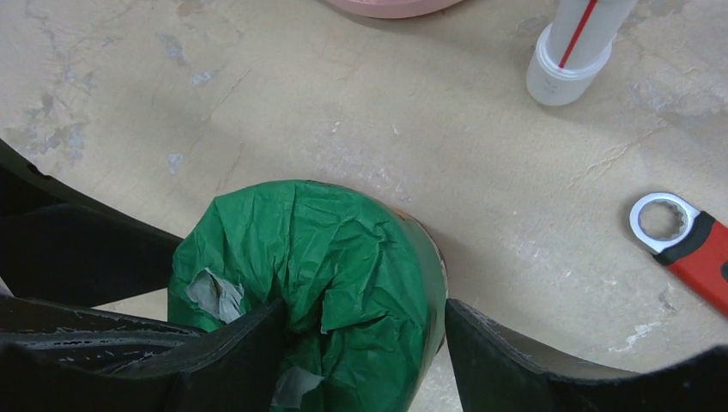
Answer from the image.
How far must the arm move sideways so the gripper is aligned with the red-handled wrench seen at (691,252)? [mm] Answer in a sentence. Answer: The off-center distance of the red-handled wrench seen at (691,252) from the gripper centerline is 168 millimetres to the right.
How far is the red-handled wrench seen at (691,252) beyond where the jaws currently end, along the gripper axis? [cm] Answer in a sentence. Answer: Along the tool axis, the red-handled wrench seen at (691,252) sits beyond the tool tip by 4.0 centimetres.
